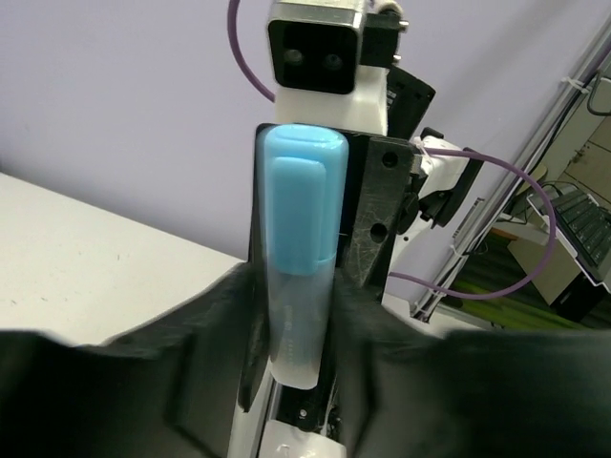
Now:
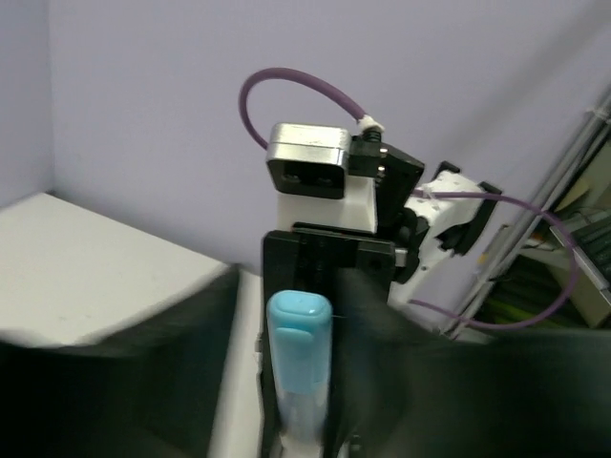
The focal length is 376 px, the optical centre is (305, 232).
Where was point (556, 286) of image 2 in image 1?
[517, 267]
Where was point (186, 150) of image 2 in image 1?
[151, 120]
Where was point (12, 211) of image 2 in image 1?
out of view
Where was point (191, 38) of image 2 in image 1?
out of view
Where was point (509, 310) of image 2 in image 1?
[473, 290]
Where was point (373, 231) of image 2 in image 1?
moved
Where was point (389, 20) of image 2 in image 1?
out of view
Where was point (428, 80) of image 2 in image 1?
[407, 46]
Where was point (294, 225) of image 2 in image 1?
moved
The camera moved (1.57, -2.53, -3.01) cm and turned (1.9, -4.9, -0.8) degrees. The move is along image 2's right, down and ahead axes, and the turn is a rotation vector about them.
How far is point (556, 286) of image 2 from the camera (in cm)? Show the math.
Same point in image 1: (517, 267)
Lens distortion: small
With the camera's turn undone = (517, 267) rotated by (-1.9, 4.9, 0.8) degrees = (562, 285)
Shift in x = 562 - 556 = 6 px, too small to triangulate
Estimated depth ≈ 336.6 cm
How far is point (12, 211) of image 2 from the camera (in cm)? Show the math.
Same point in image 1: out of view, so can't triangulate
Estimated depth ≈ 78.7 cm
